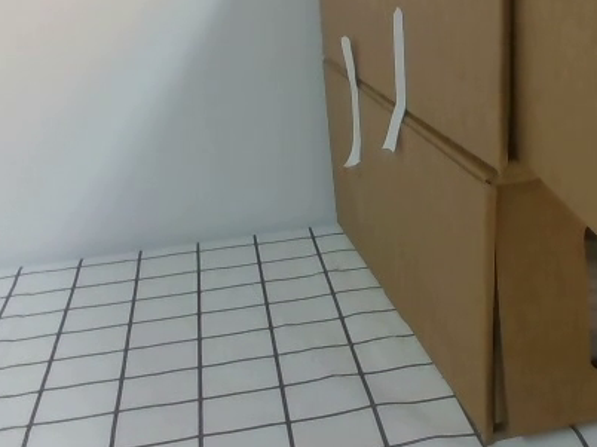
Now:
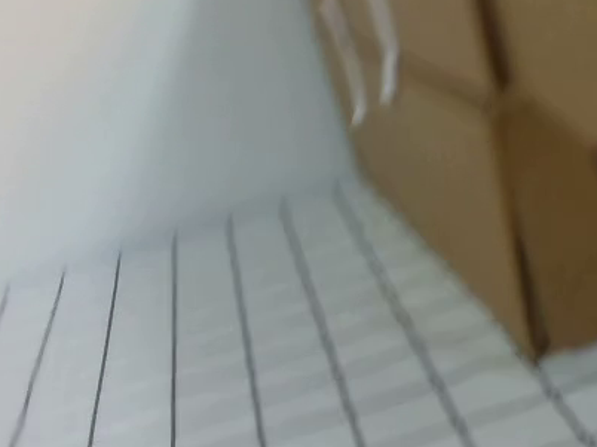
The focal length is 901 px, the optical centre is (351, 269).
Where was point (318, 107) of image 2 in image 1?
[309, 147]
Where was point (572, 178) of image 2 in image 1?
[559, 264]
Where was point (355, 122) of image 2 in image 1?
[346, 167]
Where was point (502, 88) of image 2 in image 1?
[509, 164]
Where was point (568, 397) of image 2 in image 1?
out of view
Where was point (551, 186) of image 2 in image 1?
[538, 268]
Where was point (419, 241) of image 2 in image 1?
[389, 297]
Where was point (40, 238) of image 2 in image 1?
[3, 225]
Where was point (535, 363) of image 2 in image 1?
[489, 442]
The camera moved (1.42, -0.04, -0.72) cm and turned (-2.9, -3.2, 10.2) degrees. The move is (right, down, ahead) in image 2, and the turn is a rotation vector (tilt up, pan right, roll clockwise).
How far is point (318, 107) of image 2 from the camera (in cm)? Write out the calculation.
Match in image 1: (309, 147)
Lens distortion: small
With the camera's turn undone = (309, 147) rotated by (2.9, 3.2, -10.2) degrees = (334, 106)
Parallax in x = 334 − 318 = 16 px
Pixels from centre = 334 − 351 = -17 px
Depth = (focal length × move right − pixels from centre × move ahead) / parallax = (901 × 1.42 − (-17) × (-0.72)) / 16 = (1279.42 − 12.24) / 16 = 1267.18 / 16 = 79.2 cm
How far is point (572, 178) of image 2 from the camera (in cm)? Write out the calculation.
Match in image 1: (559, 264)
Lens distortion: small
With the camera's turn undone = (559, 264) rotated by (2.9, 3.2, -10.2) degrees = (605, 176)
Parallax in x = 605 − 572 = 33 px
Pixels from centre = 605 − 351 = 254 px
Depth = (focal length × move right − pixels from centre × move ahead) / parallax = (901 × 1.42 − 254 × (-0.72)) / 33 = (1279.42 − (-182.88)) / 33 = 1462.3 / 33 = 44.3 cm
